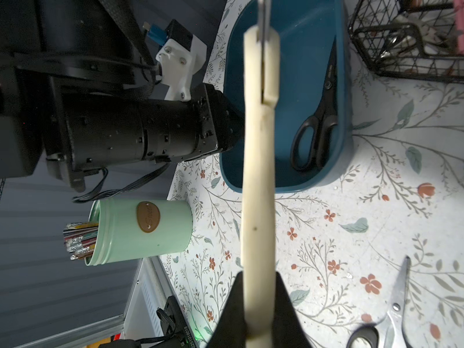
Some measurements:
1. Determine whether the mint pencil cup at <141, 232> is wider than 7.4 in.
No.
